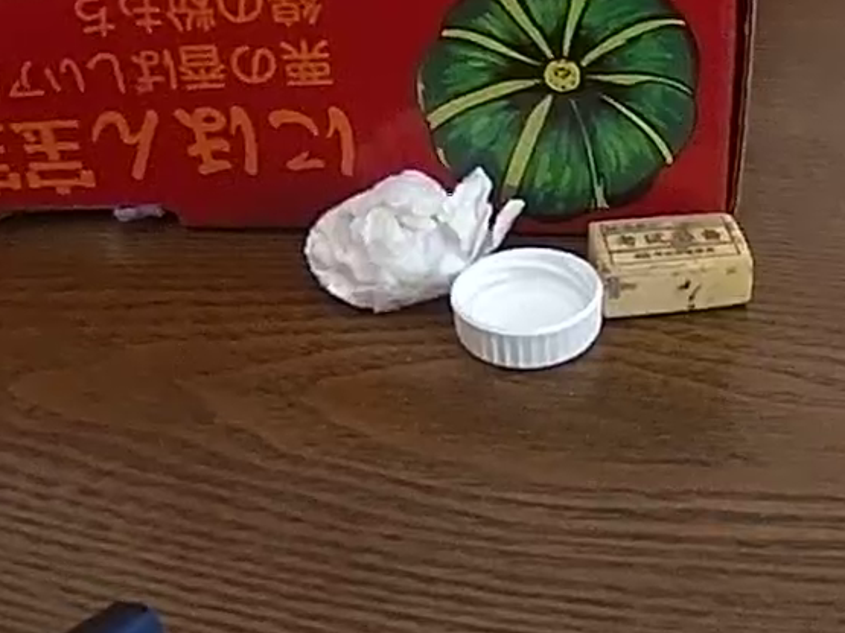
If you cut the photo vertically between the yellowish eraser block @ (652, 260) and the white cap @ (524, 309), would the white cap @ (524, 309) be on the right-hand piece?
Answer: no
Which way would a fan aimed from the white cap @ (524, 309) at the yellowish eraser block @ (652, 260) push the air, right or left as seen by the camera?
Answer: right
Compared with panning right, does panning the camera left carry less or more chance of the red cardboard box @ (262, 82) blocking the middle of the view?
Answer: more
